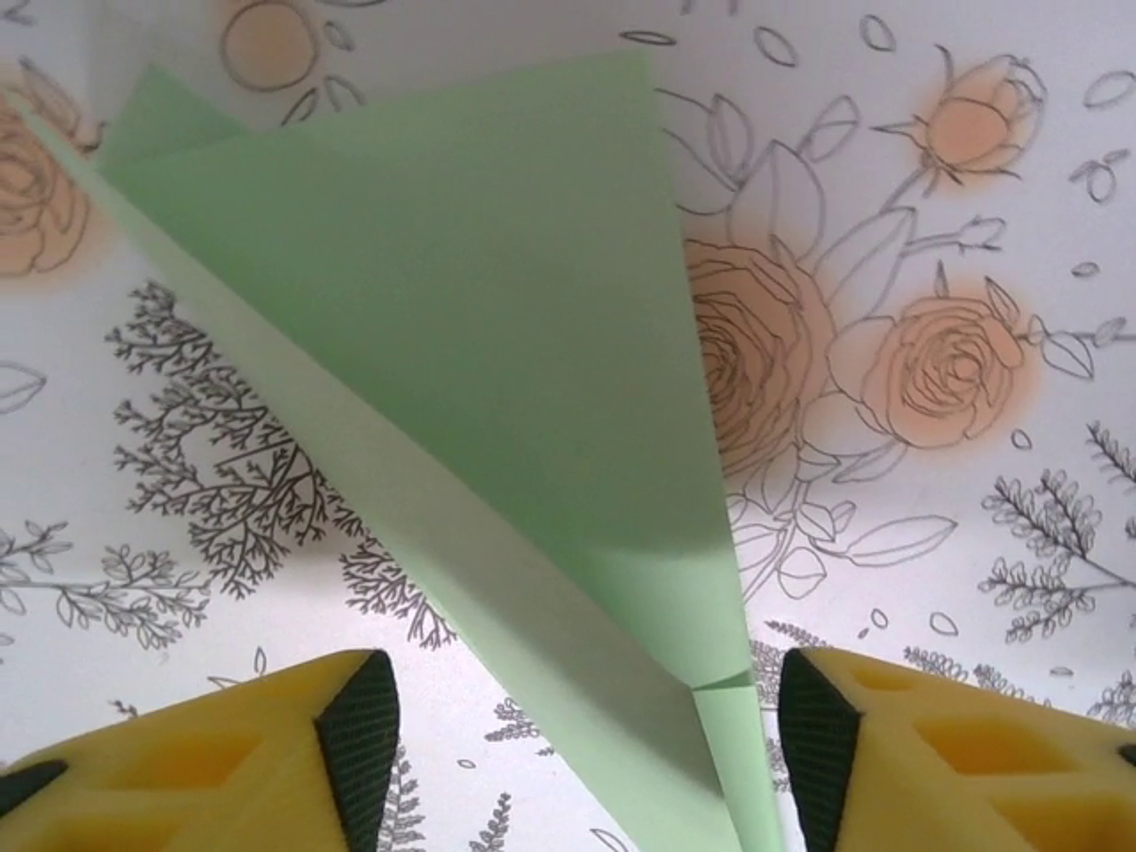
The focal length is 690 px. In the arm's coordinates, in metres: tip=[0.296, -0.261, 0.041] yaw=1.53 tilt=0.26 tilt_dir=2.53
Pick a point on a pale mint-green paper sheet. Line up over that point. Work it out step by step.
Pale mint-green paper sheet: pixel (439, 276)
Spot straight below the gripper: (566, 600)
Error right in the picture: about -0.017 m
Error up in the picture: about 0.053 m
Picture right, in the arm's axes = (cos(yaw), sin(yaw)) = (cos(1.53), sin(1.53)) = (0.041, 0.999)
Picture up, in the arm's axes = (-sin(yaw), cos(yaw)) = (-0.999, 0.041)
Move = error right * picture right + error up * picture up = -0.017 * (0.041, 0.999) + 0.053 * (-0.999, 0.041) = (-0.054, -0.015) m
Goal = tip + move = (0.296, -0.261) + (-0.054, -0.015) = (0.242, -0.276) m
Length of the move = sqrt((-0.054)^2 + (-0.015)^2) = 0.056 m
Lined up before moving (within 0.02 m)? 0.056 >= 0.02, so no
